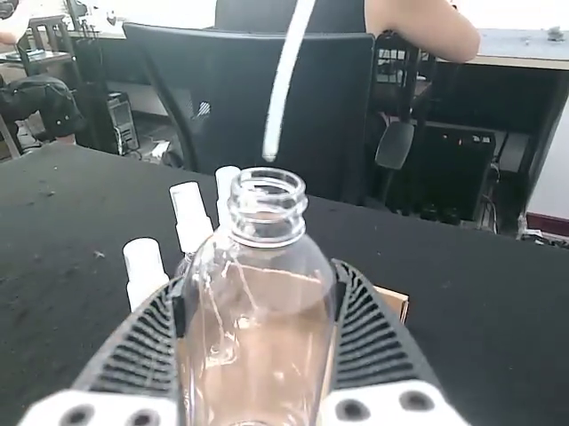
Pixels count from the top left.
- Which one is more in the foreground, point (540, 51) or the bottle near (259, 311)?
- It looks like the bottle near (259, 311) is nearer.
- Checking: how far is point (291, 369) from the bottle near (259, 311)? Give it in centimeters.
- approx 2.2 cm
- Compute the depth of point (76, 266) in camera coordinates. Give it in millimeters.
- Point (76, 266) sits about 422 mm away.
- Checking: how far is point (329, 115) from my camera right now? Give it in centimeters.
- I'd say 72.2 cm.
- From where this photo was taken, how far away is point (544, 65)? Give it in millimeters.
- The camera is 1284 mm from point (544, 65).
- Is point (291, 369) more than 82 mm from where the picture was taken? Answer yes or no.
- yes
